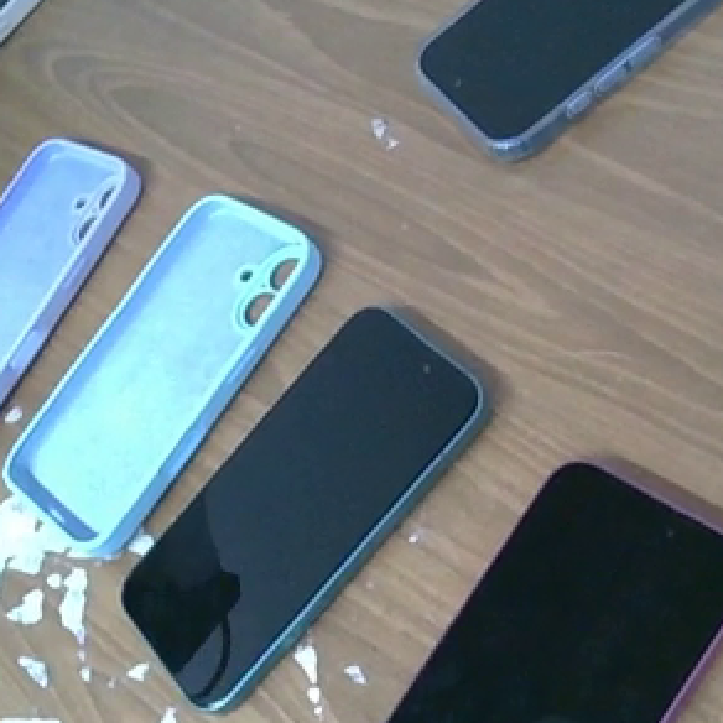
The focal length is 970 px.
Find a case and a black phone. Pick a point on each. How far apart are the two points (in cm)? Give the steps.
Case: at (216, 293), depth ≈ 39.7 cm
Black phone: at (382, 407), depth ≈ 33.6 cm
Offset across the image ≈ 8.8 cm
Depth offset = 39.7 - 33.6 = 6.1 cm
Straight-line distance = sqrt(offset across the image^2 + depth offset^2) = sqrt(8.8^2 + 6.1^2) = 10.7 cm
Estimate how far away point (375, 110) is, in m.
0.402
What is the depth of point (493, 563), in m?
0.300
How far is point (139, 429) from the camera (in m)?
0.387
